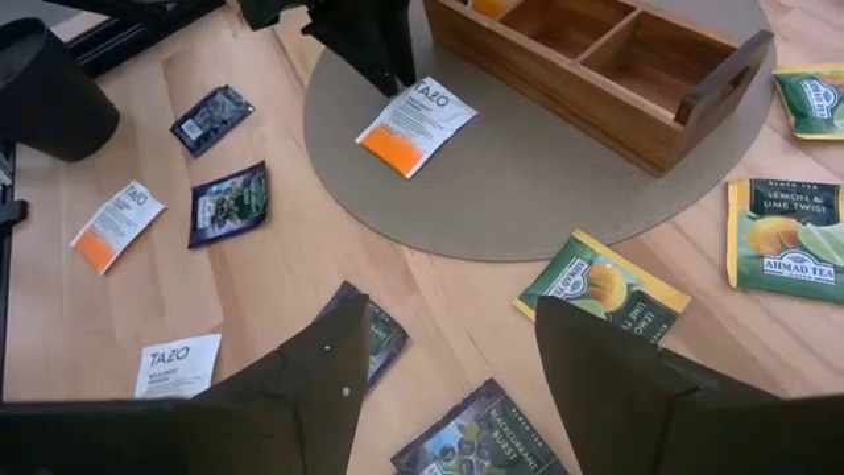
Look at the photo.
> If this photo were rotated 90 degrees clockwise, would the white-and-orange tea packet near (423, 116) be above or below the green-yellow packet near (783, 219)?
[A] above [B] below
A
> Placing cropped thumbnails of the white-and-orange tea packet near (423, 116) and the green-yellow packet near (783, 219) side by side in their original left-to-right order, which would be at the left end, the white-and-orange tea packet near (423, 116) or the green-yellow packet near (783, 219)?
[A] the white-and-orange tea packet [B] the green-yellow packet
A
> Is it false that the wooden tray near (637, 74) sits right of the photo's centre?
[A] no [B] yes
A
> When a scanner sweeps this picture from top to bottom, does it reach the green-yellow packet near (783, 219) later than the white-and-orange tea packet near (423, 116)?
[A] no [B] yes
B
